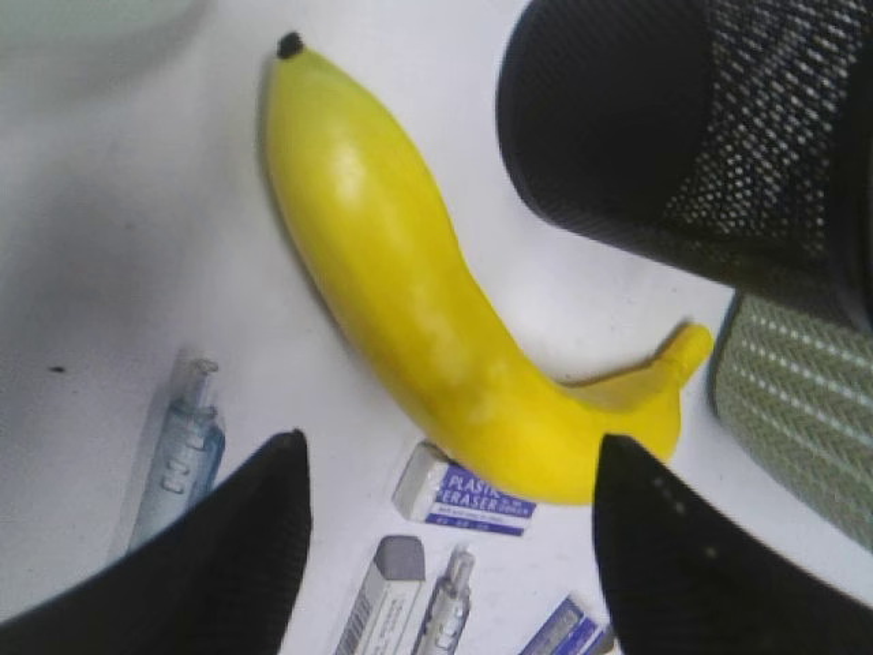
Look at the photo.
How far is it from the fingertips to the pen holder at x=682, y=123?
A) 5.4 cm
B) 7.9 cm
B
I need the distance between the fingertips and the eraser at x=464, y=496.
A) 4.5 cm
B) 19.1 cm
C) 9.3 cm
C
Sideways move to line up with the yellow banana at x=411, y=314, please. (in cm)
left: 0.8 cm
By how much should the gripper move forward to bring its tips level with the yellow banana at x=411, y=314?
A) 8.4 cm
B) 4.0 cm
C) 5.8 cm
B
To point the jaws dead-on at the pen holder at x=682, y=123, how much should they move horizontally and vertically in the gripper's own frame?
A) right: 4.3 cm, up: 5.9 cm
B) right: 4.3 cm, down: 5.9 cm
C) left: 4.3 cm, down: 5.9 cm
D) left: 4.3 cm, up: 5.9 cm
A
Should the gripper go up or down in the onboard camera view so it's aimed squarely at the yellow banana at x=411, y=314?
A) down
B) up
B
